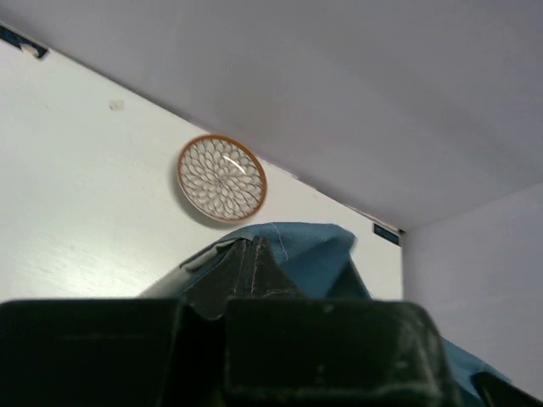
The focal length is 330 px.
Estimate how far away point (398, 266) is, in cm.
94.2
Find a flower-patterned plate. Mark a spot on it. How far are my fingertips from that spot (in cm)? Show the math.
Where the fingertips would meet: at (253, 244), depth ~ 14.9 cm
Flower-patterned plate: at (221, 175), depth ~ 74.0 cm
Ahead = object depth - fingertip depth = 74.0 - 14.9 = 59.1 cm
Right of the fingertips ~ -9.0 cm
Down from the fingertips ~ -8.5 cm
Straight-line distance = sqrt(ahead**2 + right**2 + down**2) = sqrt(59.1**2 + (-9.0)**2 + (-8.5)**2) = 60.4 cm
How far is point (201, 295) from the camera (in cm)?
8.1
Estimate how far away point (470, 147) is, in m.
0.700
